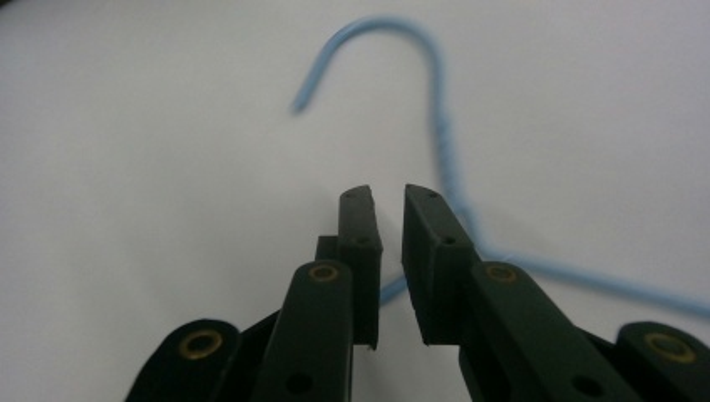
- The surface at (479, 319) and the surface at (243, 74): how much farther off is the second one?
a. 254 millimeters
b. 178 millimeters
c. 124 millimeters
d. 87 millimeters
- d. 87 millimeters
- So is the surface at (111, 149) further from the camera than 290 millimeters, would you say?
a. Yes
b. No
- b. No
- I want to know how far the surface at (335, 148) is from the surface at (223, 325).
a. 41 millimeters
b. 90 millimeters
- b. 90 millimeters
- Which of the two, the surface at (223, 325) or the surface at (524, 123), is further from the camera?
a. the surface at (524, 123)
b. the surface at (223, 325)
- a. the surface at (524, 123)
